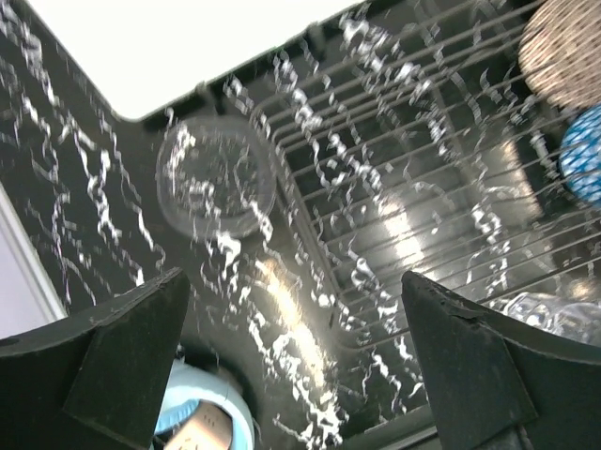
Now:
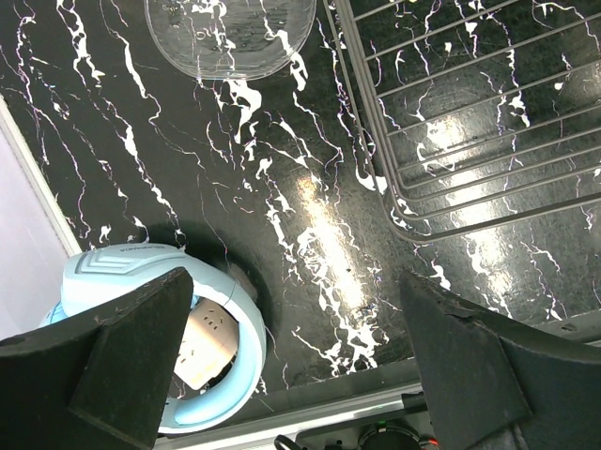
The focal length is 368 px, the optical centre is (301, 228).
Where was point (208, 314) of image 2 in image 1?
[207, 413]
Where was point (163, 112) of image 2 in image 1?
[167, 258]
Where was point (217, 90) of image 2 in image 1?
[208, 241]
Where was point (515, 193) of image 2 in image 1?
hidden
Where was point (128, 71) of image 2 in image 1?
[140, 230]
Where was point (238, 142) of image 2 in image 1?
[224, 277]
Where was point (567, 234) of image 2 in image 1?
hidden
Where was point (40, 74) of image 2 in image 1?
[70, 234]
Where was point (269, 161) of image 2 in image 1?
[248, 289]
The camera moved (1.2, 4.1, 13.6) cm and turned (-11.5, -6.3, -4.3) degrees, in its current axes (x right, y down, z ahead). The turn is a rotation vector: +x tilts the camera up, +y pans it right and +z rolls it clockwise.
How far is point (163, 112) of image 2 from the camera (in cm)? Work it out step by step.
Match in image 1: (167, 258)
Lens distortion: small
Corrected for the turn = (167, 258) rotated by (11.5, 6.3, 4.3) degrees = (212, 176)
Disparity in y = 176 − 112 = 64 px
Pixels from centre = 176 − 228 = -52 px
Depth = (focal length × move down − pixels from centre × move ahead) / disparity = (368 × 4.1 − (-52) × 13.6) / 64 = (1508.8 − (-707.2)) / 64 = 2216 / 64 = 34.6 cm
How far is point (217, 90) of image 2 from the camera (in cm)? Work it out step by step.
Match in image 1: (208, 241)
Lens distortion: small
Corrected for the turn = (208, 241) rotated by (11.5, 6.3, 4.3) degrees = (251, 162)
Disparity in y = 162 − 90 = 72 px
Pixels from centre = 162 − 228 = -66 px
Depth = (focal length × move down − pixels from centre × move ahead) / disparity = (368 × 4.1 − (-66) × 13.6) / 72 = (1508.8 − (-897.6)) / 72 = 2406.4 / 72 = 33.4 cm
